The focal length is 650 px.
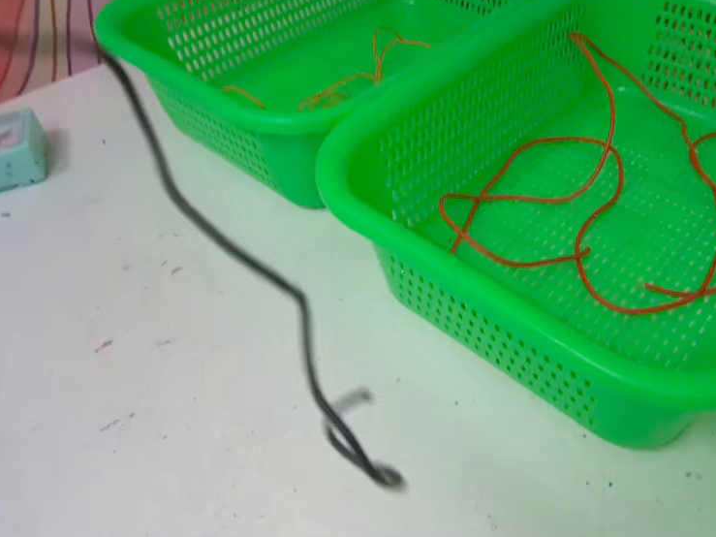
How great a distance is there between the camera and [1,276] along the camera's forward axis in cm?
47.7

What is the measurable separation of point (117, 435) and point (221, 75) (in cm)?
33.9

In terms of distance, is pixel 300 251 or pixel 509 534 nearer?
pixel 509 534

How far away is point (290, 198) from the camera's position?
0.489 metres

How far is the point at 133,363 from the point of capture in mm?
412

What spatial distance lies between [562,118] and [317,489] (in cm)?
34.2

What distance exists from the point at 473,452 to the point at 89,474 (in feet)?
0.640

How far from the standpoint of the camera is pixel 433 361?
1.263ft

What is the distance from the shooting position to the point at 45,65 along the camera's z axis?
71.3 centimetres

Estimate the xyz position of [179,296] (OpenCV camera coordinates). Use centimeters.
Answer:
(-11.0, 1.4, 44.4)

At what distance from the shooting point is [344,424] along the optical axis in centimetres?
36.4

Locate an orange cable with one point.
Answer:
(381, 48)

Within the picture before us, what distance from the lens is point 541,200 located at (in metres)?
0.455

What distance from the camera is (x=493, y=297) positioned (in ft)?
0.922

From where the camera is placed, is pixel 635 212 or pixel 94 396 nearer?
pixel 94 396

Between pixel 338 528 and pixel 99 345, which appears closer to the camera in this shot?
pixel 338 528

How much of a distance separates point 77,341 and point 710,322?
1.252 ft

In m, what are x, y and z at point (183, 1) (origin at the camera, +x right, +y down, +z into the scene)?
(-0.144, -0.214, 0.565)
